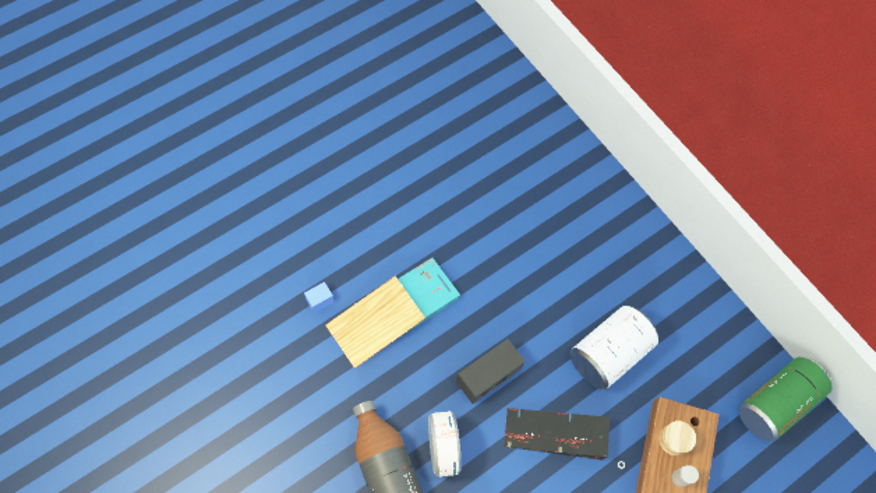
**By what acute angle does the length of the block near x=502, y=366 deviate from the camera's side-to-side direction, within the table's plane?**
36 degrees

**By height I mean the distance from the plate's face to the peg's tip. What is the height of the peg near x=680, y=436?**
24mm

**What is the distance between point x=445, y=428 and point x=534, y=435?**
151mm

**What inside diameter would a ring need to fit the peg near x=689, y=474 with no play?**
23mm

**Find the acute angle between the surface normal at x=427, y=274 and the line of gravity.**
0 degrees

